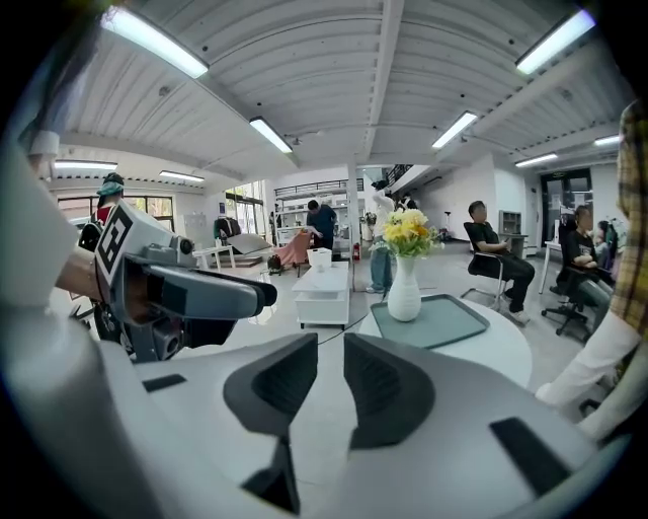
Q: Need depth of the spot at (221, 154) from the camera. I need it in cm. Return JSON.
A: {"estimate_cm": 262.2}
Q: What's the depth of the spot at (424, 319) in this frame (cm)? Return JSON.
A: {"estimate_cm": 42.2}
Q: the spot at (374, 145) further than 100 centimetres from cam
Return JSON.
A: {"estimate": true}
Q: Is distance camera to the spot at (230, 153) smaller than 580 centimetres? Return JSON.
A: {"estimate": true}
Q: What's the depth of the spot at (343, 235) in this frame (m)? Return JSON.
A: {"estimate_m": 3.951}
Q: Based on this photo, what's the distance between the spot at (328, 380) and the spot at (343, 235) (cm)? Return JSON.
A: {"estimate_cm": 338.9}
